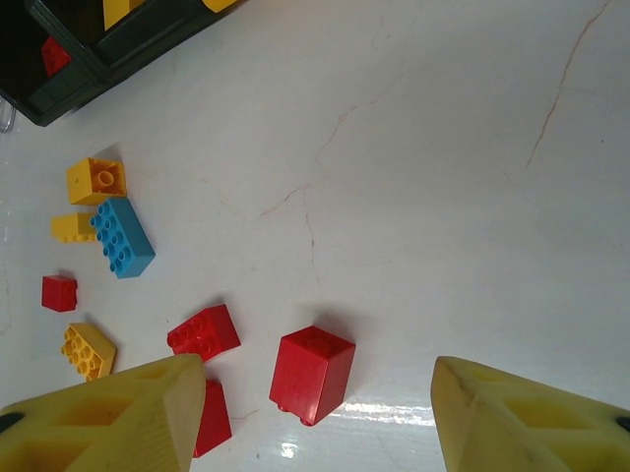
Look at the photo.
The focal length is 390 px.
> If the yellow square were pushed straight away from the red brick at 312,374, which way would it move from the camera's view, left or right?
left
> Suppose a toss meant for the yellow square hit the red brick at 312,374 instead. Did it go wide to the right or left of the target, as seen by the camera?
right
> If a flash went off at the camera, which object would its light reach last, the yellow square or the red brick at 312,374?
the yellow square
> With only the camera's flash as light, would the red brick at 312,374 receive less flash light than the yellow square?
no
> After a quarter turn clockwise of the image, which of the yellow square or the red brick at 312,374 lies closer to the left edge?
the red brick
